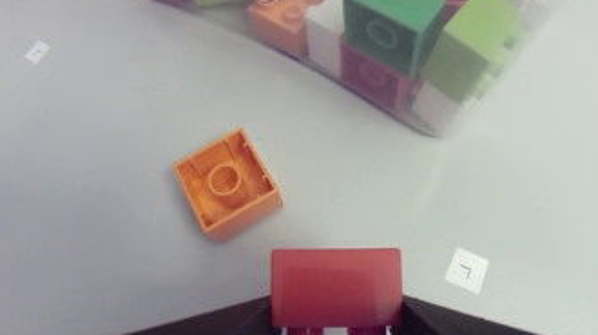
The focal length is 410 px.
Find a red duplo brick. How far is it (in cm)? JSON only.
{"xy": [336, 290], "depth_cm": 9.4}
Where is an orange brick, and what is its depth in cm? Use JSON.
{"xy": [229, 183], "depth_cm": 15.8}
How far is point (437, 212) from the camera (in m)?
0.172
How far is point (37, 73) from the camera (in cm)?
19.6
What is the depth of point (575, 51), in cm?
20.9
